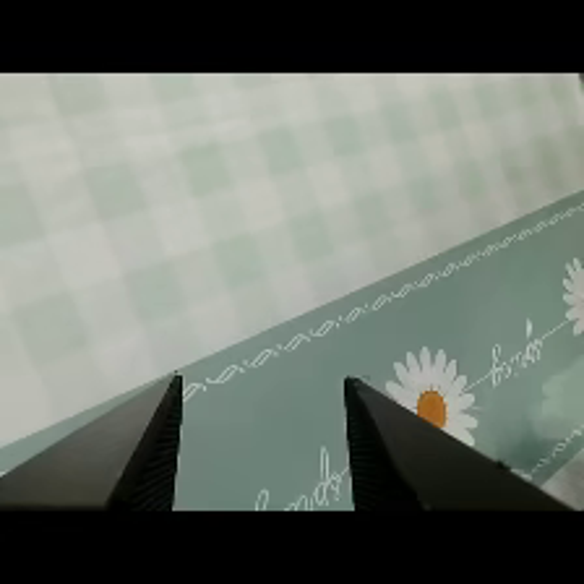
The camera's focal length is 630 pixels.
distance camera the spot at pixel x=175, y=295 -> Approximately 45.9 centimetres
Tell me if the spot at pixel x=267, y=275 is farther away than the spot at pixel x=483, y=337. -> No
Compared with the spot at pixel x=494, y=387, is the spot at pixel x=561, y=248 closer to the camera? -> No
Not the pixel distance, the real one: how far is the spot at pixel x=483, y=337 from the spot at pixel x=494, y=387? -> Approximately 5.1 centimetres
